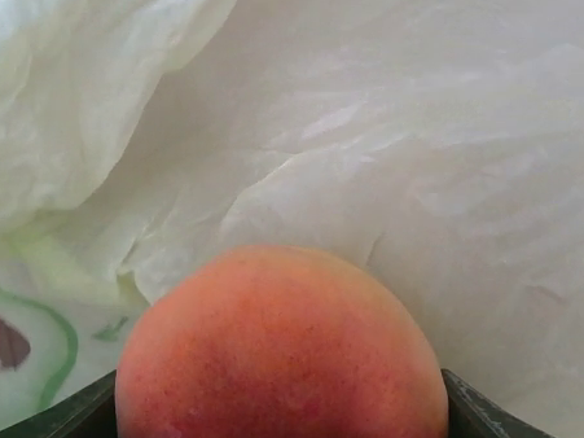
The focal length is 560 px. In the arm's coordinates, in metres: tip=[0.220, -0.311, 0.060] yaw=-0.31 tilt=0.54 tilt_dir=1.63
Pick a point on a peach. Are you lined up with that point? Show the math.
Peach: pixel (280, 395)
Where the gripper would land: (288, 382)
Gap right in the picture ~ 0.008 m
Gap up in the picture ~ 0.017 m (measured parallel to the ground, though from here the point appears below the landing spot)
Picture right, in the arm's axes = (cos(yaw), sin(yaw)) = (cos(-0.31), sin(-0.31)) = (0.952, -0.305)
Picture up, in the arm's axes = (-sin(yaw), cos(yaw)) = (0.305, 0.952)
Move = gap right * picture right + gap up * picture up = 0.008 * (0.952, -0.305) + 0.017 * (0.305, 0.952) = (0.013, 0.014) m
New position = tip + move = (0.220, -0.311) + (0.013, 0.014) = (0.233, -0.297) m
Distance to move = sqrt(0.013**2 + 0.014**2) = 0.019 m
Lined up (within 0.02 m)? 0.019 < 0.02, so yes
